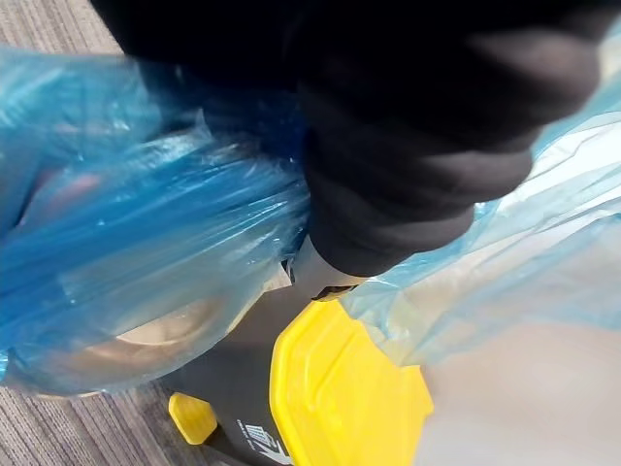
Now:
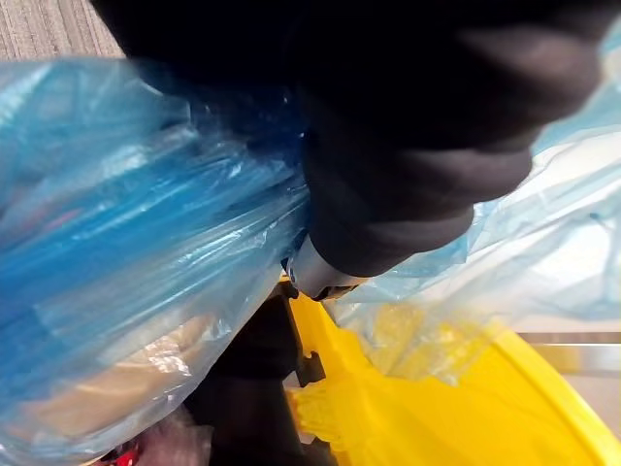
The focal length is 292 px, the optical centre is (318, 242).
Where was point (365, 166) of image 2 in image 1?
on the gripper
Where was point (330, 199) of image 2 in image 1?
on the gripper
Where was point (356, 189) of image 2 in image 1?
on the gripper
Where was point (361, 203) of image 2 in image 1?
on the gripper
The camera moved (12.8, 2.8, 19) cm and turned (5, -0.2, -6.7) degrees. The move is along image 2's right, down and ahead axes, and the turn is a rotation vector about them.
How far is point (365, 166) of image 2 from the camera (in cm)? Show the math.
Match in image 1: it moves with the camera, so can't triangulate
Depth by eye ≈ 7.8 cm
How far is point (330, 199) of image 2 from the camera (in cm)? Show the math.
Match in image 1: it moves with the camera, so can't triangulate
Depth by eye ≈ 9.0 cm
